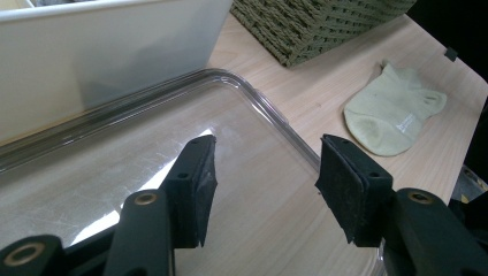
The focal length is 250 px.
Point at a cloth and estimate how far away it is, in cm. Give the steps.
Location: (388, 109)
Opposite edges: (365, 87), (418, 132)
Size in pixels = √((418 − 365)² + (132 − 87)²) = 70 px
Physical size ≈ 7.9 cm
Depth = focal length × physical size / size in pixels = 250 × 7.9 / 70 = 28.2 cm
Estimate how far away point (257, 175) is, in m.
0.178
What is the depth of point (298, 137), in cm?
20.9
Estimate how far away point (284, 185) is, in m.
0.181
